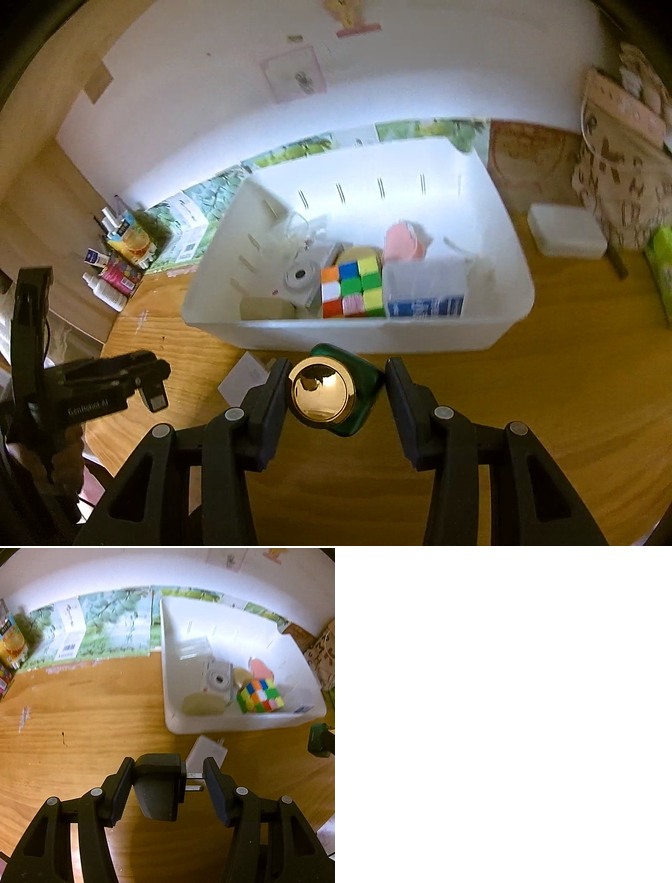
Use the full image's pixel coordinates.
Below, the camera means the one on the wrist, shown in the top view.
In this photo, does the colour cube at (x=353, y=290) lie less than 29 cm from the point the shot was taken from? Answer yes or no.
Yes

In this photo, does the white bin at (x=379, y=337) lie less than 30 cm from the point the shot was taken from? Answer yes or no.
Yes

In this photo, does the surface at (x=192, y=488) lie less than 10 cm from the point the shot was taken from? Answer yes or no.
No

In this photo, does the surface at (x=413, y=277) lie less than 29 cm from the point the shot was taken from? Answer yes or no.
Yes

